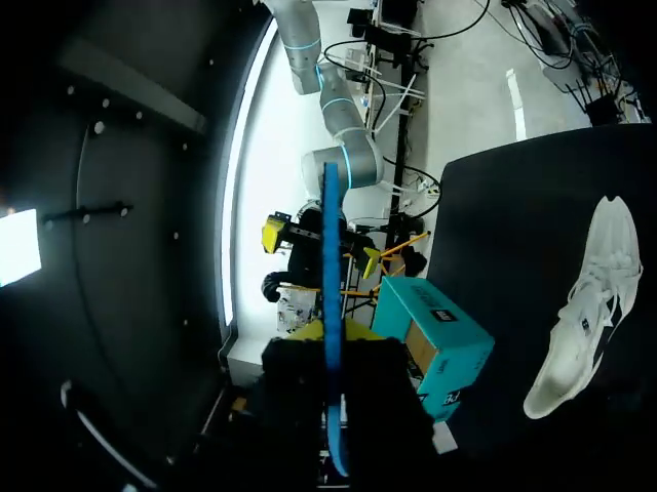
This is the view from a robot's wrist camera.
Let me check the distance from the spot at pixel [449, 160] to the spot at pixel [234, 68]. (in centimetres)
347.7 centimetres
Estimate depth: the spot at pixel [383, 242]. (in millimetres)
3206 millimetres
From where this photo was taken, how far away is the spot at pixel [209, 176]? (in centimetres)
277.3 centimetres
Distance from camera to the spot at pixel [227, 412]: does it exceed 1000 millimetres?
yes
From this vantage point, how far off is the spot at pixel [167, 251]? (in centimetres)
260.1 centimetres
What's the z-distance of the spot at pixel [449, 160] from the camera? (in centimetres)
179.2 centimetres
